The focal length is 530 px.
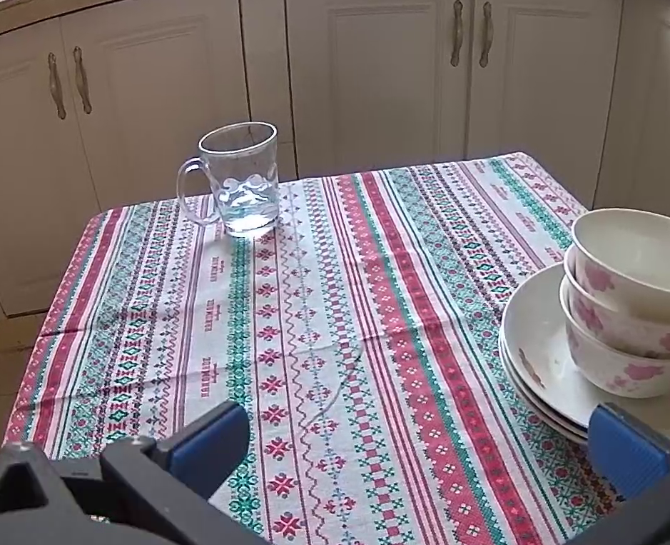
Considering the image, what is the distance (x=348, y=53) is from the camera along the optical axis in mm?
1011

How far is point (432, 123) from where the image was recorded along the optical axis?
1.117m

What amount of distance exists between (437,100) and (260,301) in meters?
0.795

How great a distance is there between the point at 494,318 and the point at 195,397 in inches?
9.29

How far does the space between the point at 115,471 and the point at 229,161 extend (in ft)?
1.400

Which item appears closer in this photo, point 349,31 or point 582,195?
point 349,31

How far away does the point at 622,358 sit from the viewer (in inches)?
10.11

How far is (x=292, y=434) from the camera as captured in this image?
13.08 inches

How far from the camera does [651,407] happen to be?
283 millimetres

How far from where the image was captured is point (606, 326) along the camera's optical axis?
25.7 centimetres

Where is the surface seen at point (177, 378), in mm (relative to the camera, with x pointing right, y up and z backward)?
(-120, -78, -383)

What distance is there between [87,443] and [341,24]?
0.898m

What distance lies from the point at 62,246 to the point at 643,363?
1.215 m

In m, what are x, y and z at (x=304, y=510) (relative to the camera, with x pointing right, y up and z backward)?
(-0.021, -0.135, -0.285)

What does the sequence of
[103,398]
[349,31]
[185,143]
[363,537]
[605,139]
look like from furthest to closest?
[605,139]
[185,143]
[349,31]
[103,398]
[363,537]

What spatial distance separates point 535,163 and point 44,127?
3.168ft

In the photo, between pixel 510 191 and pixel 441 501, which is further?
pixel 510 191

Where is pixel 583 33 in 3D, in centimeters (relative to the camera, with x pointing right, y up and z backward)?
(53.9, 54.5, -101.7)

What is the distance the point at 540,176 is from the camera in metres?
0.591

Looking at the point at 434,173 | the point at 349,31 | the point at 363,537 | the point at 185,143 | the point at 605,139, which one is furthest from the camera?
the point at 605,139

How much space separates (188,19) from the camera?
3.030 ft

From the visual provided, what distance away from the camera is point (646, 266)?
0.991 ft
